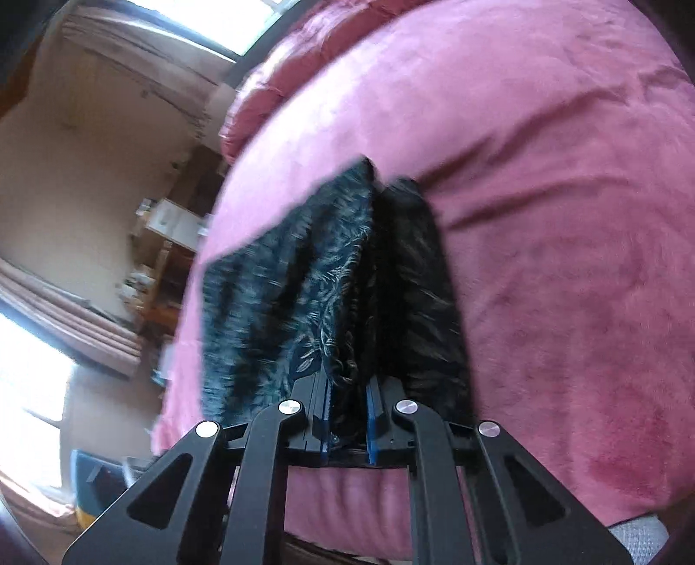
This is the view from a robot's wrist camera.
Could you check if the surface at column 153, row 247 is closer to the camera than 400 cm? Yes.
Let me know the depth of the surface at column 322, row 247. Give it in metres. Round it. About 0.16 m.
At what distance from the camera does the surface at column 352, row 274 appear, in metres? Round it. About 0.11 m.
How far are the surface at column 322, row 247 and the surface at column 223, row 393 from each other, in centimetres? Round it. About 15 cm.
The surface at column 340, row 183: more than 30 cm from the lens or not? No.
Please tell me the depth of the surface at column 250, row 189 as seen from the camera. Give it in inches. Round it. About 20 in.
